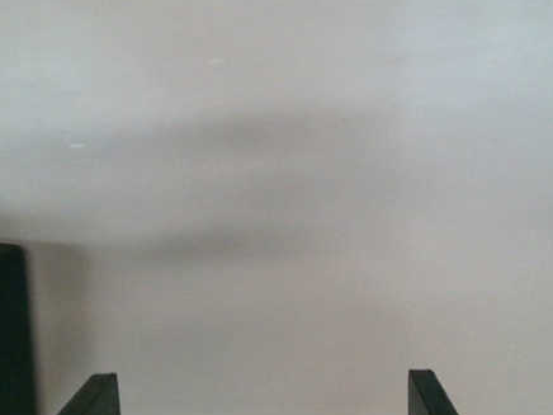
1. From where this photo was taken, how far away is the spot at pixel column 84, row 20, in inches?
approx. 16.9 inches
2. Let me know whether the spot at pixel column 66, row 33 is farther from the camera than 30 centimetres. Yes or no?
yes
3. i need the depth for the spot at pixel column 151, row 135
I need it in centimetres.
approx. 44.4 centimetres
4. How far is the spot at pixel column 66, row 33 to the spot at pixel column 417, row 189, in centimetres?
approx. 33.5 centimetres
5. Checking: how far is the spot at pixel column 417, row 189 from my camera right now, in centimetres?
approx. 41.5 centimetres
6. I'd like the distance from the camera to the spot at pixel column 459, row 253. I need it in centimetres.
approx. 42.2 centimetres
